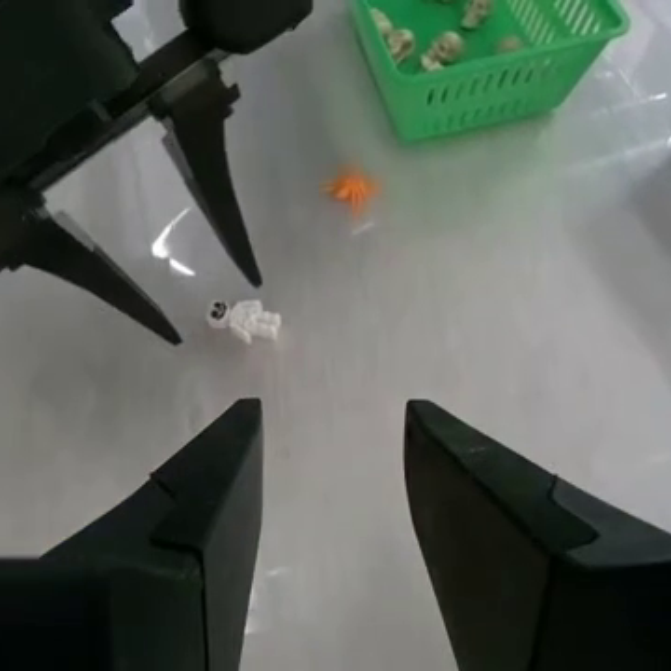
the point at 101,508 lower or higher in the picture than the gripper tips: lower
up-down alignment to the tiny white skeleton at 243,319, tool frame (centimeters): down: 3.6
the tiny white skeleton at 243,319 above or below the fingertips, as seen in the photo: above
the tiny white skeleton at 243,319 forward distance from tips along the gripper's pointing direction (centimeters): 16.5
